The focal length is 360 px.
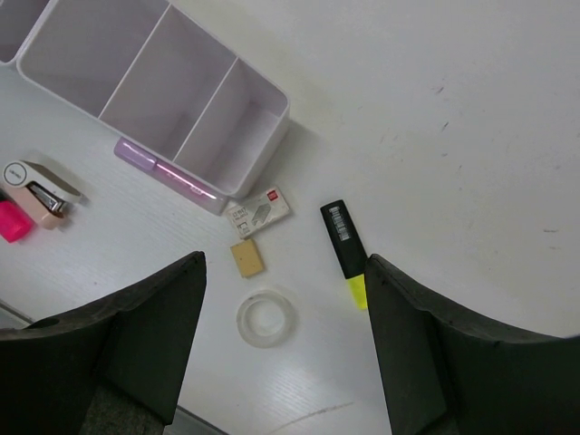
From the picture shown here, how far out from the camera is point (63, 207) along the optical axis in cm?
34.6

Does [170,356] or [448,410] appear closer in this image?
[448,410]

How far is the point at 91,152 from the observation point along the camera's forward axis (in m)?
0.348

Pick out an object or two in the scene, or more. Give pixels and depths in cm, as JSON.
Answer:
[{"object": "black-yellow highlighter", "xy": [344, 248], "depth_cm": 33.5}]

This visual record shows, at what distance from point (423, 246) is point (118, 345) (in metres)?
0.319

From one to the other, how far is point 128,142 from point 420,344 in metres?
0.329

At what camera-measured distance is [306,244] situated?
34.9 centimetres

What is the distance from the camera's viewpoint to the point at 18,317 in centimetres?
34.5

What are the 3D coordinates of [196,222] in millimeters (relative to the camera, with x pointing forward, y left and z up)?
(348, 99, -7)

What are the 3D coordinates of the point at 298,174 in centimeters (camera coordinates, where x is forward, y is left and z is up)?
(35.1, -0.1, 4.0)

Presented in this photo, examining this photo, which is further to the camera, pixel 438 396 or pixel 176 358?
pixel 176 358

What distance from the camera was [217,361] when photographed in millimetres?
346

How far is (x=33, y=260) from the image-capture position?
34.6cm

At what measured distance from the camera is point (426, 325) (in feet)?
0.253

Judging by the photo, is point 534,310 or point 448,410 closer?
point 448,410

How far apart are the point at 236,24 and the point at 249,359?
0.332m

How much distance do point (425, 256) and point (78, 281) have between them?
0.342 metres

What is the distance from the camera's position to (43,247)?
1.135 feet
